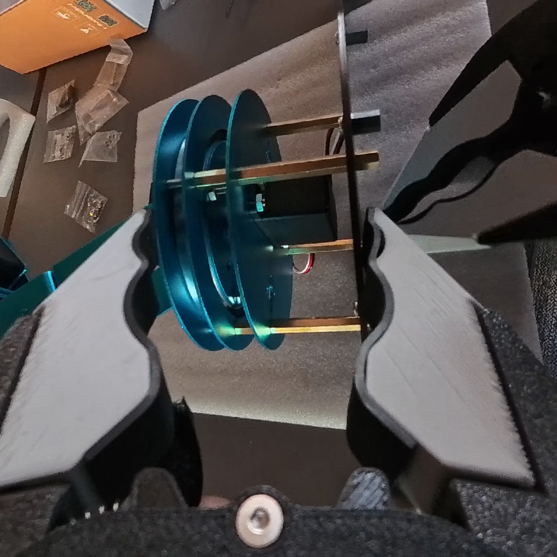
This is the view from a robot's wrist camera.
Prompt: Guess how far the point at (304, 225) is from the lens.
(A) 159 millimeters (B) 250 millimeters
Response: A

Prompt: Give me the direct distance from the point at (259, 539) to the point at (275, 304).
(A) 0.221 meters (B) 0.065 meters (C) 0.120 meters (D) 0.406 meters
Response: C

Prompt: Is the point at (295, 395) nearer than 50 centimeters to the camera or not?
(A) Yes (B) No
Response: A

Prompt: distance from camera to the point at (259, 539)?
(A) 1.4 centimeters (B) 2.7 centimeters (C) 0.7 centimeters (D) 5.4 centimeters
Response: D

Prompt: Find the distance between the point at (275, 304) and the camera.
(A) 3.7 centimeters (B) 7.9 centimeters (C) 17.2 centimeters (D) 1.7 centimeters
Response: C

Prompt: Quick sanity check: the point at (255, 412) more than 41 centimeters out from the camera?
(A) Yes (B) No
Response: B

